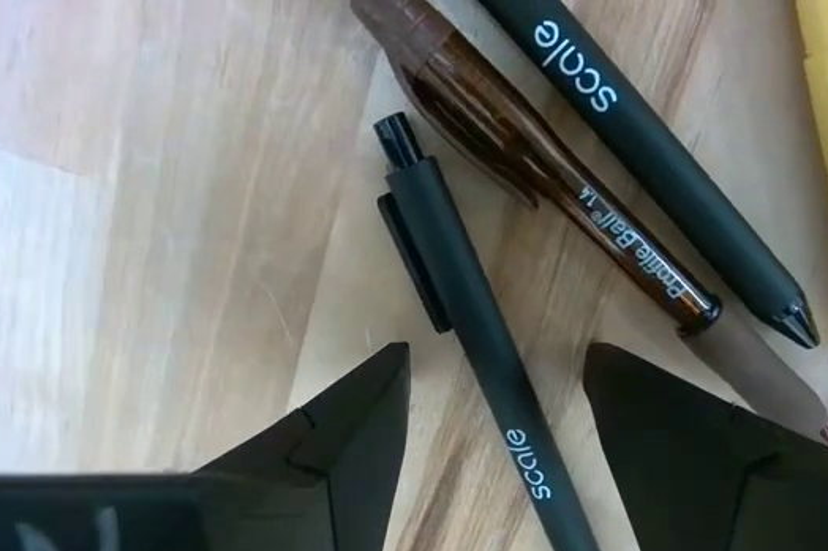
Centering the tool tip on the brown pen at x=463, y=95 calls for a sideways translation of 10mm to the left.
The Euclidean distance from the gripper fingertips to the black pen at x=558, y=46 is 63mm.
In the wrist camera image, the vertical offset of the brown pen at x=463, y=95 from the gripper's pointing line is 55mm up.
